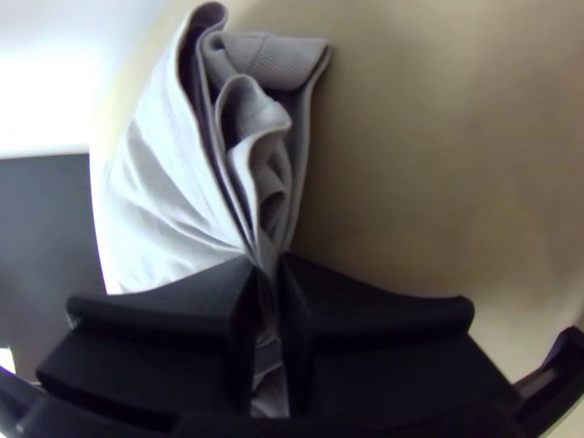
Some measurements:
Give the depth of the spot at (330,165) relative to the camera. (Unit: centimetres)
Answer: Roughly 9 cm from the viewpoint.
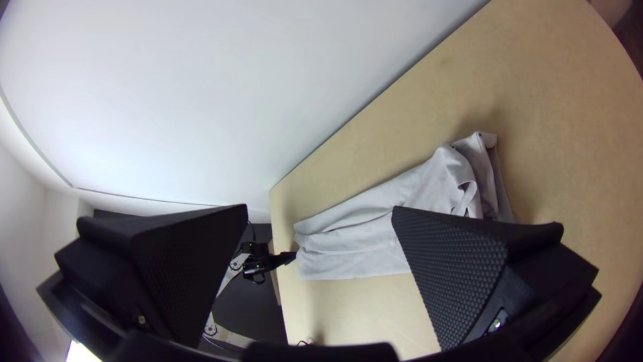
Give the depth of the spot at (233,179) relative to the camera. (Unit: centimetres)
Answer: Roughly 86 cm from the viewpoint.
